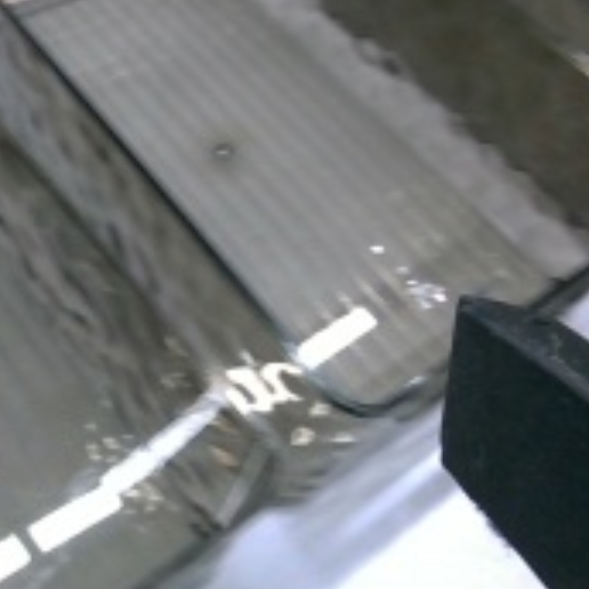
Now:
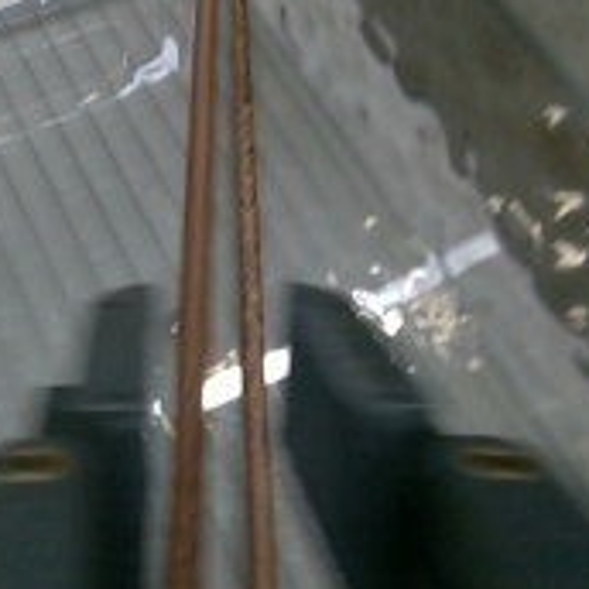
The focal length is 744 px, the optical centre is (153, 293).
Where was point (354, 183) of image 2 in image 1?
out of view
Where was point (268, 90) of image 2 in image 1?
out of view
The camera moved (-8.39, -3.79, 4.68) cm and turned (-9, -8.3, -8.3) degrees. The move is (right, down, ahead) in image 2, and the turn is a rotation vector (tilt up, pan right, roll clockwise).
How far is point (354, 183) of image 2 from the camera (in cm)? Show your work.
Same point in image 1: out of view, so can't triangulate
Depth by eye ≈ 22.1 cm
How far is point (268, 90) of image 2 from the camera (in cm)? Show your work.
Same point in image 1: out of view, so can't triangulate
Depth by eye ≈ 23.4 cm
